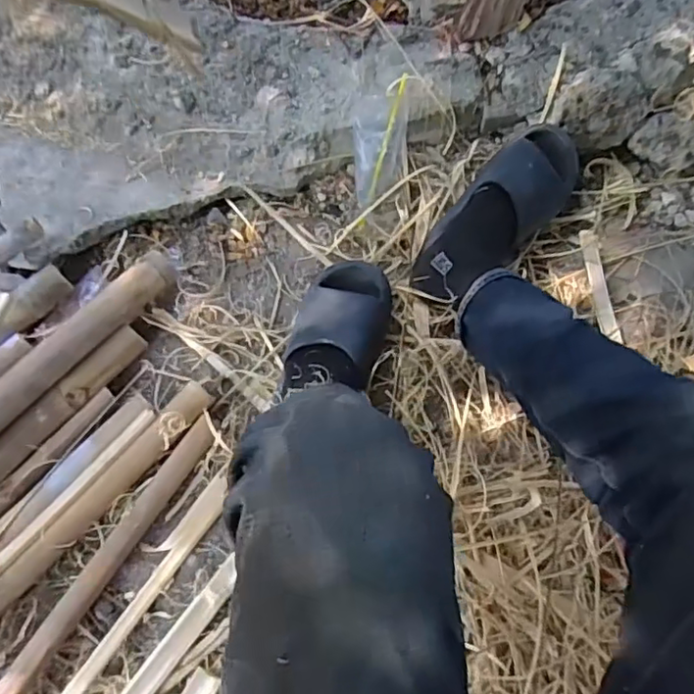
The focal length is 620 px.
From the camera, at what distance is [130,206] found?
0.950 m

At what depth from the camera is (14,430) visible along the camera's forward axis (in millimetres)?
807

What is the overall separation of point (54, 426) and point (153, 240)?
1.023 ft

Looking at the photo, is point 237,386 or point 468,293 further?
point 237,386

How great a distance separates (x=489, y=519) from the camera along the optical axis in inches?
29.69

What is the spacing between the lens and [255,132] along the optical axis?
952 mm

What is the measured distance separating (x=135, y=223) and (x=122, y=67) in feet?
0.946

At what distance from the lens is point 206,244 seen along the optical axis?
0.952 metres

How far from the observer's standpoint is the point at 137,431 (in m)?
0.806

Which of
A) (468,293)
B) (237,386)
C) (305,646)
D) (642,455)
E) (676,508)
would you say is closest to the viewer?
(305,646)

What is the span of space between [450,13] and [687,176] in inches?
17.75

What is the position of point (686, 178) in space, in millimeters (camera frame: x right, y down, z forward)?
(516, -256, 947)

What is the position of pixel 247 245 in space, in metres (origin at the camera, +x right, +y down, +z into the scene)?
(-0.151, -0.154, 0.946)

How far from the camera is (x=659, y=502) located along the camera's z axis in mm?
471

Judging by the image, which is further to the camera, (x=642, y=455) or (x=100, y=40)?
(x=100, y=40)

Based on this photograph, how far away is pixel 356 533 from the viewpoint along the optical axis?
0.890 feet

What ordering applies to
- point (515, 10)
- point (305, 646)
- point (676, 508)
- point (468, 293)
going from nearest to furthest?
point (305, 646)
point (676, 508)
point (468, 293)
point (515, 10)

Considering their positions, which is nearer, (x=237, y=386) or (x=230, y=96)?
(x=237, y=386)

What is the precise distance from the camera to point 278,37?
3.298 feet

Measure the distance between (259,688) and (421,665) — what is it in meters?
0.074

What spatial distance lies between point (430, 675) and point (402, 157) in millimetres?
812

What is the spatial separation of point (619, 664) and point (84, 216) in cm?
88.0

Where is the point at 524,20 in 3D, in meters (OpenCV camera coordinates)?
(0.273, -0.502, 0.957)
